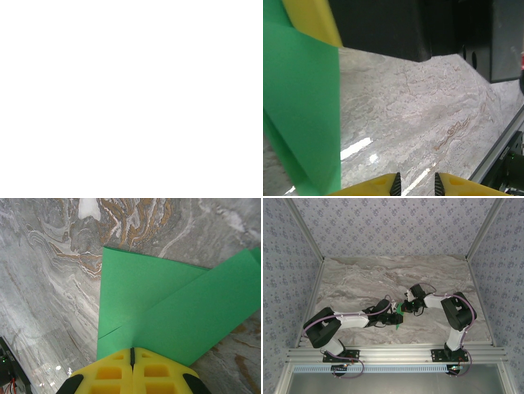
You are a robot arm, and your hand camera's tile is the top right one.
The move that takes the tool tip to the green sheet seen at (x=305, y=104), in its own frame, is 0.061 meters left, 0.034 meters up and 0.021 meters forward.
